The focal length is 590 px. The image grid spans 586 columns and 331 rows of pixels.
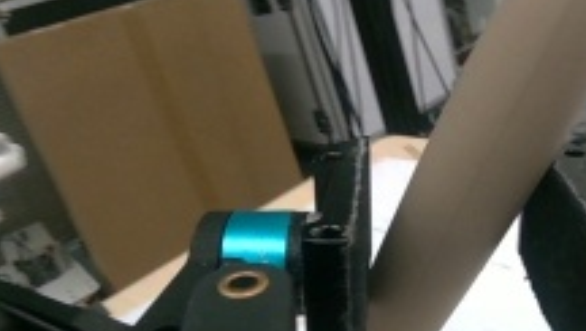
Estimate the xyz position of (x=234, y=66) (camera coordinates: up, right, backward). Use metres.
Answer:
(0.342, -0.192, -2.088)

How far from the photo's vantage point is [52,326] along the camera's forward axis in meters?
0.196

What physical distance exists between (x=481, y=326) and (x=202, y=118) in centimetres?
174.6

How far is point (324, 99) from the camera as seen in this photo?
2296 mm

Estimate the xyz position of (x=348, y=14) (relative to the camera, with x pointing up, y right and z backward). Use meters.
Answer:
(0.409, 0.154, -1.594)

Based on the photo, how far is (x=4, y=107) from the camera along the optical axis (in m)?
2.372

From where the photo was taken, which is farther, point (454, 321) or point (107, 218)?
point (107, 218)

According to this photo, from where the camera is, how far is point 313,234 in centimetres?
8.1

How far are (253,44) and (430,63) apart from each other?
0.892m

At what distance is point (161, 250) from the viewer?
6.727 feet

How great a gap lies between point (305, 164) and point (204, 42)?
749 mm

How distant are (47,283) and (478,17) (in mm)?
2358

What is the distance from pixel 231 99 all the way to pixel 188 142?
0.696 ft

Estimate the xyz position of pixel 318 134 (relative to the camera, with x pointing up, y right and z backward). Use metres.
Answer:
(0.129, 0.114, -2.445)

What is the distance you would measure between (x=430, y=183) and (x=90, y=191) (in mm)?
1938

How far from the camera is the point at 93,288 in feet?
6.717

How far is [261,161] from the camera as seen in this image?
218.8cm

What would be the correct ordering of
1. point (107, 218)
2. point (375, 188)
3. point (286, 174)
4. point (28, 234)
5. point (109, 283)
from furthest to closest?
1. point (28, 234)
2. point (286, 174)
3. point (109, 283)
4. point (107, 218)
5. point (375, 188)

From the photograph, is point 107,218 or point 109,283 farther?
point 109,283

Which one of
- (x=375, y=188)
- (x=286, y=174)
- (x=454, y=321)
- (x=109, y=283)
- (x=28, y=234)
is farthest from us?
(x=28, y=234)

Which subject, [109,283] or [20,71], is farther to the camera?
[109,283]

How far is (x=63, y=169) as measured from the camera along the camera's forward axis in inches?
73.98

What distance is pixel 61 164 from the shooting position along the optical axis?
1.874 m
